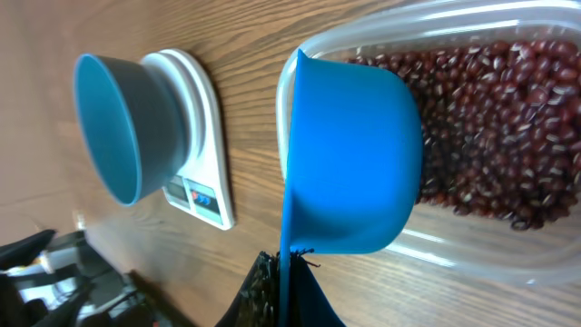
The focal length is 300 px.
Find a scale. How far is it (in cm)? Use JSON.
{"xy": [196, 191], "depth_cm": 38.7}
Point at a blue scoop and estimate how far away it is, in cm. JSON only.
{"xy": [354, 163], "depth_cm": 10.4}
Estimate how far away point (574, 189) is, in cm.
12.5
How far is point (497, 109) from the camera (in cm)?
14.5
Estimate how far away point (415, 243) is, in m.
0.224
